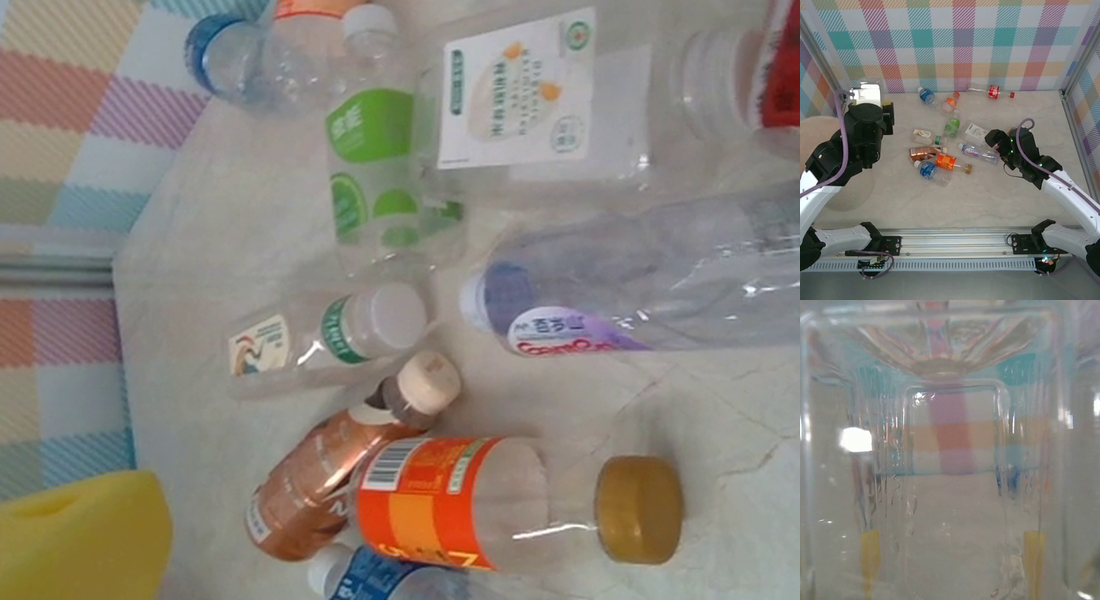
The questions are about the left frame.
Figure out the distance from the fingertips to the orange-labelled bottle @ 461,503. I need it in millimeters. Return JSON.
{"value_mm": 206}
